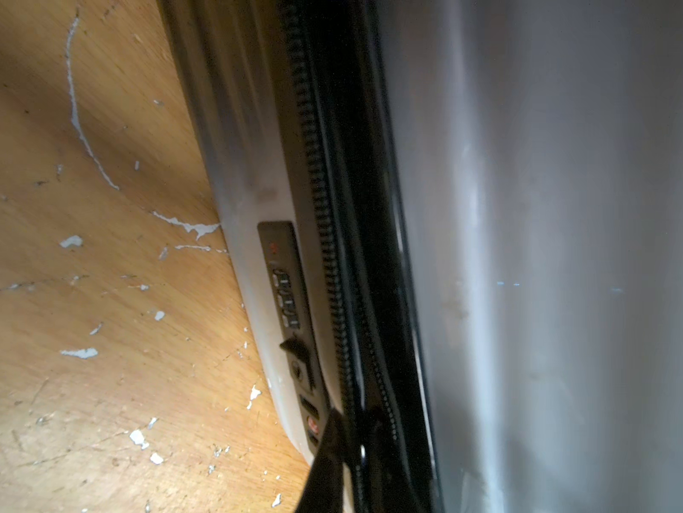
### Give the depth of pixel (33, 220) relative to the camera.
12 cm

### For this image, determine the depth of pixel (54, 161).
12 cm

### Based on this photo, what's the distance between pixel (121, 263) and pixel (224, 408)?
10 cm

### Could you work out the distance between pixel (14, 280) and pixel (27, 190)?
3 cm

